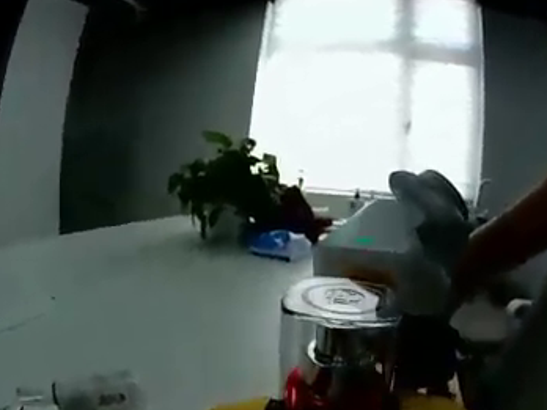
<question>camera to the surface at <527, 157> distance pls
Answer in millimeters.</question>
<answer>1931 millimeters</answer>
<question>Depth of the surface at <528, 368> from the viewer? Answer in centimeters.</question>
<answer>18.5 centimeters</answer>
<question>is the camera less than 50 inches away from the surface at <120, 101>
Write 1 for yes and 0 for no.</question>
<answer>0</answer>
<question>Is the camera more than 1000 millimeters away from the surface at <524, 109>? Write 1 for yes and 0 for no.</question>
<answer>1</answer>
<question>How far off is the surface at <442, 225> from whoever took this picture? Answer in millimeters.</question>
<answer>141 millimeters</answer>
